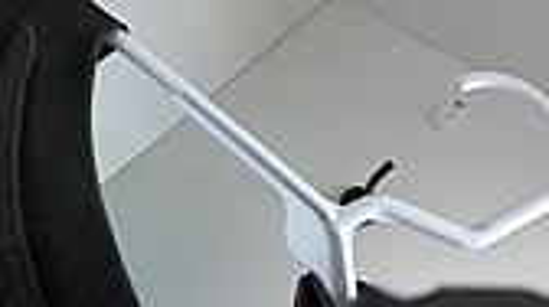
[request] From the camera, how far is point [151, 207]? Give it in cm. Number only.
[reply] 35
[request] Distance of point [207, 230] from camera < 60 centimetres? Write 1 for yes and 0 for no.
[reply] 1
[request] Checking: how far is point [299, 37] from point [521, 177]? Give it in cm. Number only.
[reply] 30
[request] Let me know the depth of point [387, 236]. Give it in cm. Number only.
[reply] 30
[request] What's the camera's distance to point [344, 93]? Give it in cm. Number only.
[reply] 36
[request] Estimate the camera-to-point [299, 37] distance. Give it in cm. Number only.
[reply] 40
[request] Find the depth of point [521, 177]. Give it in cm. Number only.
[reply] 29
